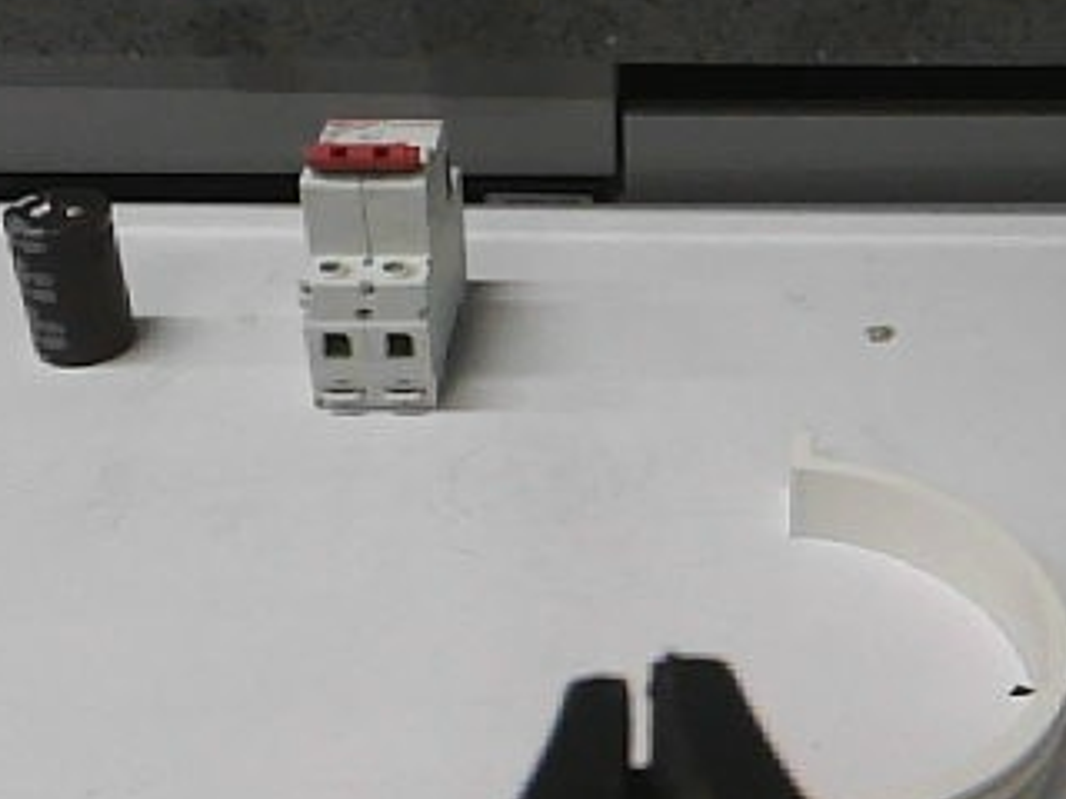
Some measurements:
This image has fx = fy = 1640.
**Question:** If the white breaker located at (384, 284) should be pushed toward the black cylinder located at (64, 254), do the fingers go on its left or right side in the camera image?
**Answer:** right

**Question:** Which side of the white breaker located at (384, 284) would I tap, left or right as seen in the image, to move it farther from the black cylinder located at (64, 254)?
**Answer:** left

